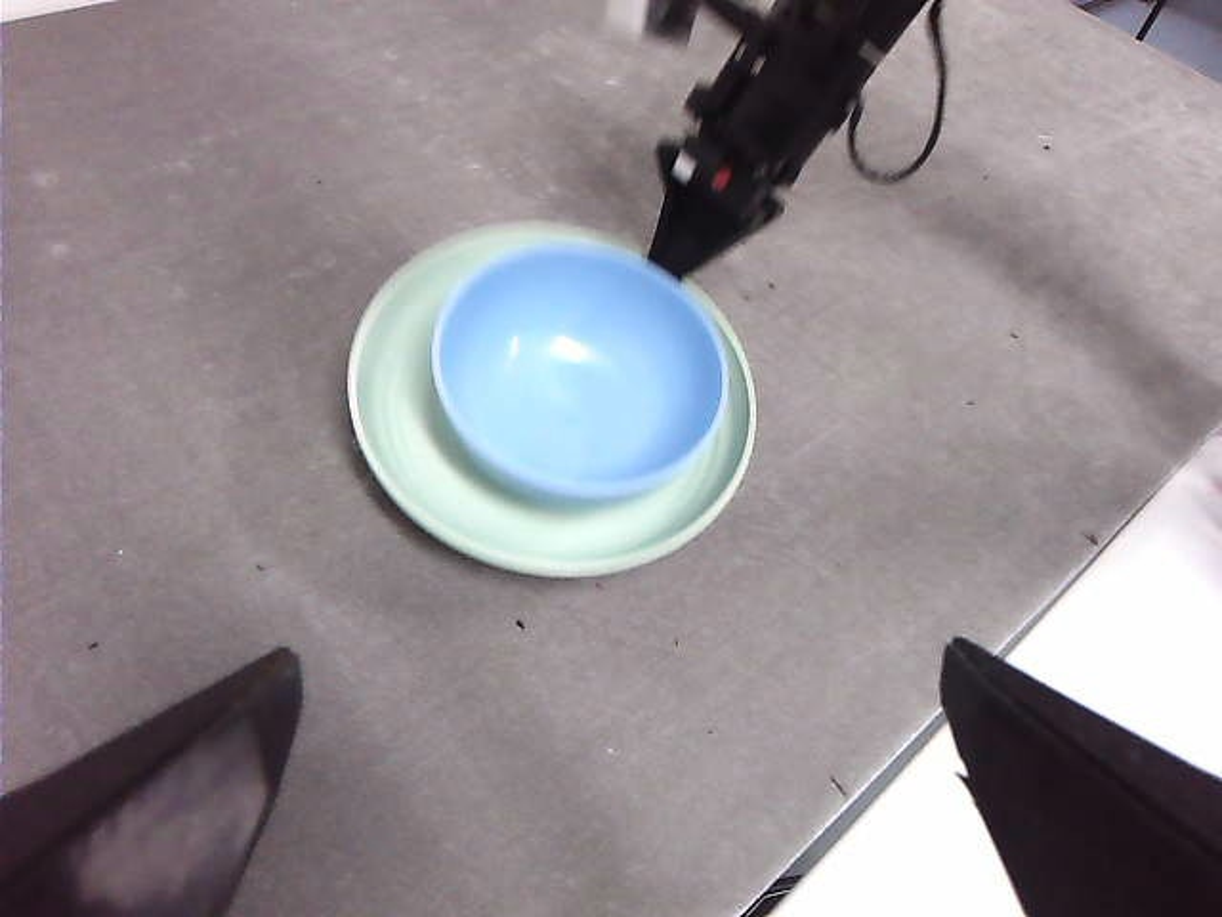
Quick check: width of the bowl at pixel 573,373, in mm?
147 millimeters.
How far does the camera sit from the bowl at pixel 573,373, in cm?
47.8 centimeters.
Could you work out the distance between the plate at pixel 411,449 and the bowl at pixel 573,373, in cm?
9.8 centimeters.
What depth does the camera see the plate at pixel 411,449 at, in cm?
43.9 centimeters.
